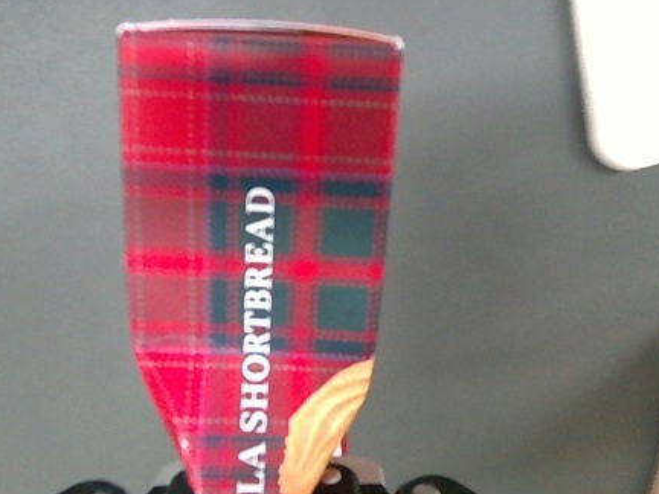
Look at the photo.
Q1. Taking depth into account, what's the distance between pixel column 336, row 482 and pixel column 578, row 171? In cm, please. A rough figure will do. Write numbers in words.
A1. Forty-one centimetres.

Q2. What distance separates the box at column 260, row 258 from the camera? In cm, please. A rough figure will do. Write numbers in words.
A2. Nine centimetres.

